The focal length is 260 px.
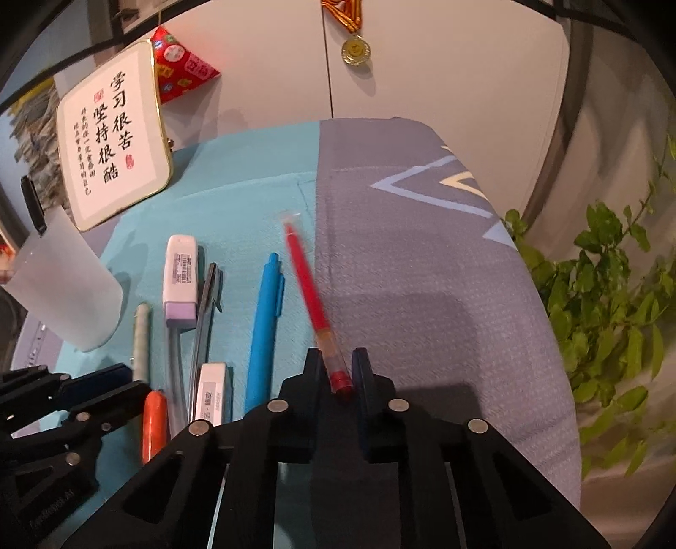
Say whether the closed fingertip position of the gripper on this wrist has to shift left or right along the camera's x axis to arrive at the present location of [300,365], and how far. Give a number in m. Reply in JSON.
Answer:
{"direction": "left", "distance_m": 0.019}

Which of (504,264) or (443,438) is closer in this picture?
(443,438)

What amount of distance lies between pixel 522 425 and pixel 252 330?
0.517 feet

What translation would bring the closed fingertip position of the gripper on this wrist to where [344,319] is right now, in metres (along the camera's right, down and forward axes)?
(0.004, -0.020, 0.012)

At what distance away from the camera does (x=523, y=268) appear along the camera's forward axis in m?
0.15

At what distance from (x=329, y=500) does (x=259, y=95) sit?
24.67 inches

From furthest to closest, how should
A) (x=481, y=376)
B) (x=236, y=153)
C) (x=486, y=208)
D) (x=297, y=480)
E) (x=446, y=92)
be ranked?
1. (x=446, y=92)
2. (x=236, y=153)
3. (x=486, y=208)
4. (x=481, y=376)
5. (x=297, y=480)

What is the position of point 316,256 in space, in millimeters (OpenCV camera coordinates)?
(-13, -21, 170)

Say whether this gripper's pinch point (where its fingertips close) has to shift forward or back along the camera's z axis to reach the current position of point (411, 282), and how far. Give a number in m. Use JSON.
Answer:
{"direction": "forward", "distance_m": 0.024}

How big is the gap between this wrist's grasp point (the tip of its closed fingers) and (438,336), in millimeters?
55

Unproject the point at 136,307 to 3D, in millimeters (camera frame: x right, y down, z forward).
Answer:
(-153, 14, 158)

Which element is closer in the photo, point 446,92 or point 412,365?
point 412,365

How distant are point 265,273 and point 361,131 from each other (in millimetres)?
254

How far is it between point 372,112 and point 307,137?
0.26m

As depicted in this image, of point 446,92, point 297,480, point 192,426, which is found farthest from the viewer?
point 446,92

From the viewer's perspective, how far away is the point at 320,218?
0.631 feet

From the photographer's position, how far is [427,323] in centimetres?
13.6

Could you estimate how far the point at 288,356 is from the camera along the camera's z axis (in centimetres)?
13.1

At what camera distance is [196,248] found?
0.17 metres

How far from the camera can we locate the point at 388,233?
0.584 feet

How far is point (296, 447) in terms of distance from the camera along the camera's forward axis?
68mm

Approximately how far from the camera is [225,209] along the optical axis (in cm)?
21.3

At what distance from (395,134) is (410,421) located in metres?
0.33

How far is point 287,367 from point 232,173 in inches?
9.03

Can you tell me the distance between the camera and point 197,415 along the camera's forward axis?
0.10 metres

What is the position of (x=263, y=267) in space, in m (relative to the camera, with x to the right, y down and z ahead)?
(-0.048, -0.014, 0.169)

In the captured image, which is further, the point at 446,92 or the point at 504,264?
the point at 446,92
